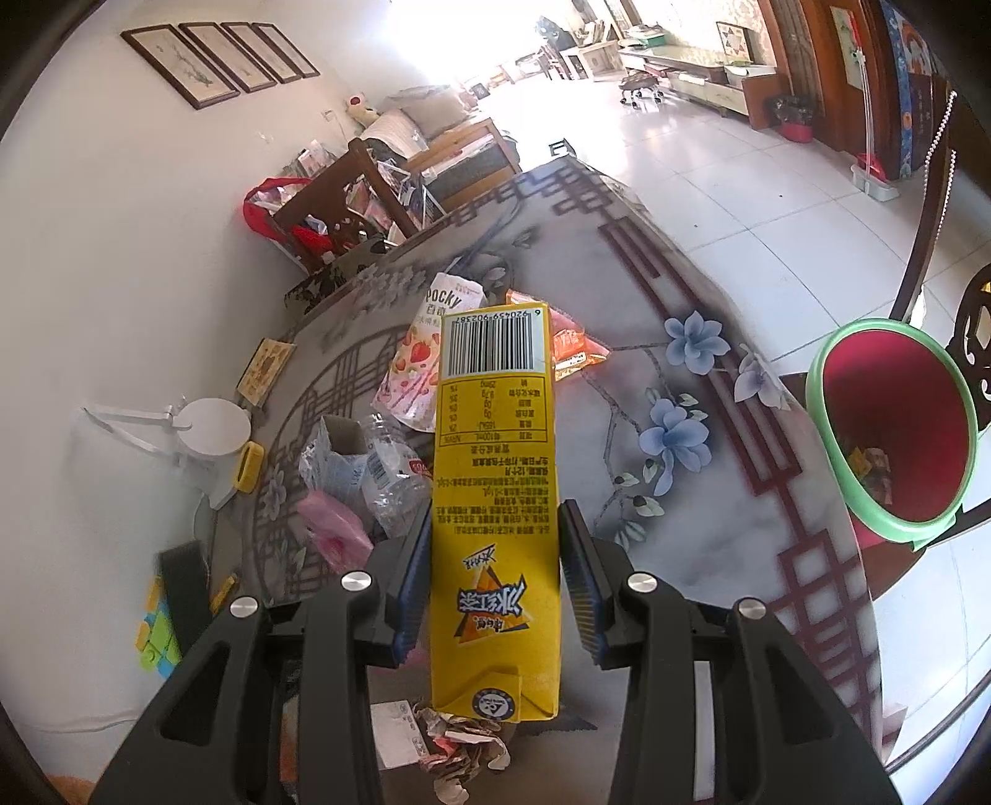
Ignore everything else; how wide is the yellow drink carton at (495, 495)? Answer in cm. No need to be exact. 3 cm
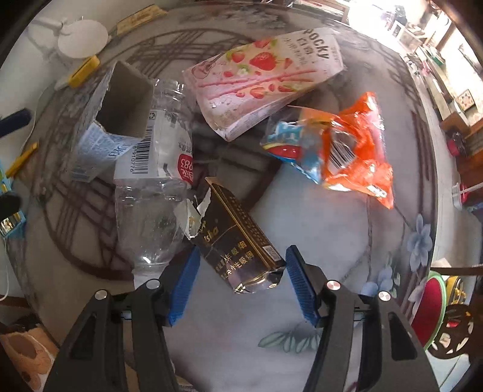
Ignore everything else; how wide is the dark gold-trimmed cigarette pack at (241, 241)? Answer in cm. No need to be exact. 4 cm
